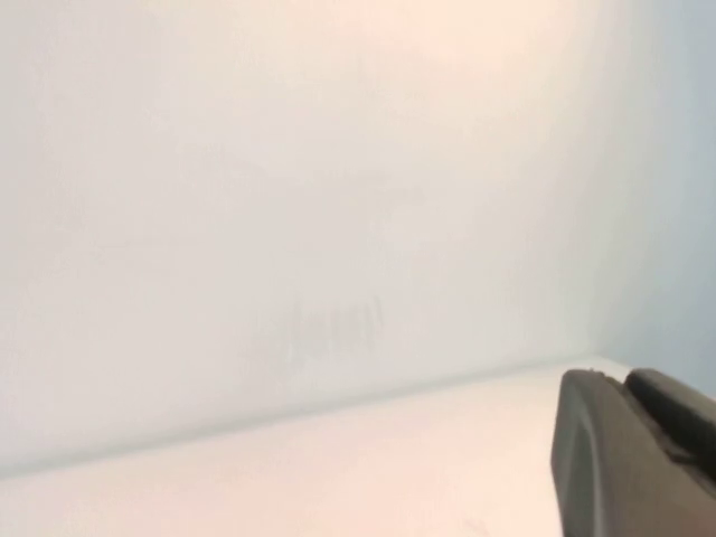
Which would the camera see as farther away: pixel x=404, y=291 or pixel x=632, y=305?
Pixel x=632, y=305.

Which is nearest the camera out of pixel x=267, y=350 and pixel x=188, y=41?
Pixel x=188, y=41.

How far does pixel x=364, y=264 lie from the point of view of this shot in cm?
77 centimeters.

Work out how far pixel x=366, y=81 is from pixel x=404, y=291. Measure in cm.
24 centimeters.

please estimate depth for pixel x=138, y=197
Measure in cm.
68 centimeters.

